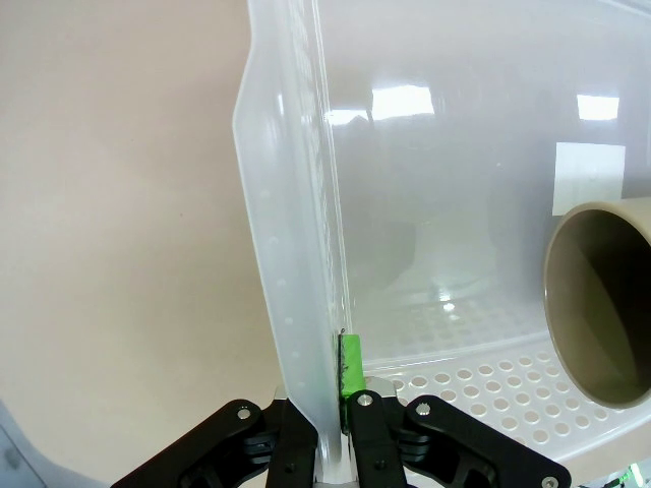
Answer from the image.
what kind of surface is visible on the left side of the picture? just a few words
a plain beige surface

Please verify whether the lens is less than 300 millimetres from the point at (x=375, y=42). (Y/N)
Y

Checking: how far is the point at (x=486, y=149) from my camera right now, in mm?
177

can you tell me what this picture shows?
a black gripper is closed around the edge of a translucent white plastic bin with round holes, and a beige cup-like object is on the right.

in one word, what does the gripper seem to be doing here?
gripping

